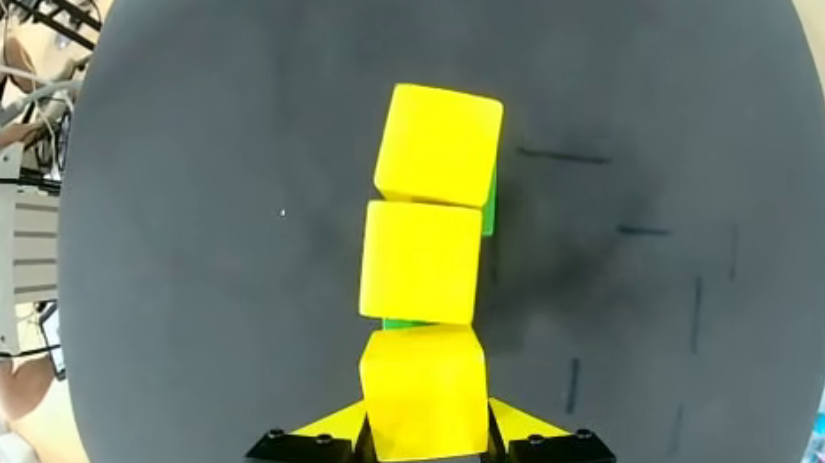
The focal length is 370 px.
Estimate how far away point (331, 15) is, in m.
0.176
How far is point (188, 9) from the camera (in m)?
0.171
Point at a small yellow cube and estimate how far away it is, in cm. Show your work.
Location: (423, 373)
Opposite edges: (364, 397), (484, 388)
Size in pixels = sqrt((484 - 364)^2 + (397 - 388)^2) = 120 px
True size: about 2.9 cm
Distance = focal length * true size / size in pixels = 370 * 2.9 / 120 = 8.9 cm
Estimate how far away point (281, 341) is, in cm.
18.3
